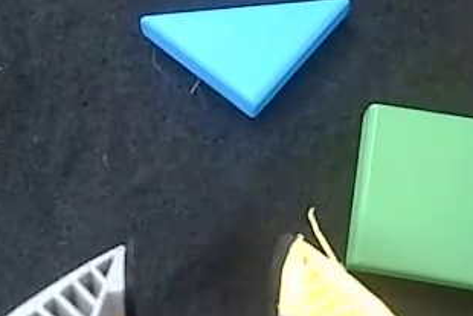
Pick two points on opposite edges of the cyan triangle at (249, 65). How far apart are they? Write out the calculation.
Actual size ≈ 2.6 cm
Edges: (244, 7), (254, 116)
Size in pixels = √((254 - 244)² + (116 - 7)²) = 109 px
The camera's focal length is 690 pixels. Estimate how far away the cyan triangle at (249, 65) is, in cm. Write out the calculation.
Depth = focal length × actual size / size in pixels = 690 × 2.6 / 109 = 16.5 cm
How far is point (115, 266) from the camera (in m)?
0.124
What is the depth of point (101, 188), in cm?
15.8
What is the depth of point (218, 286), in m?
0.150
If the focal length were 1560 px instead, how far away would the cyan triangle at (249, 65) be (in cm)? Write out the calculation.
Depth = focal length × actual size / size in pixels = 1560 × 2.6 / 109 = 37.2 cm
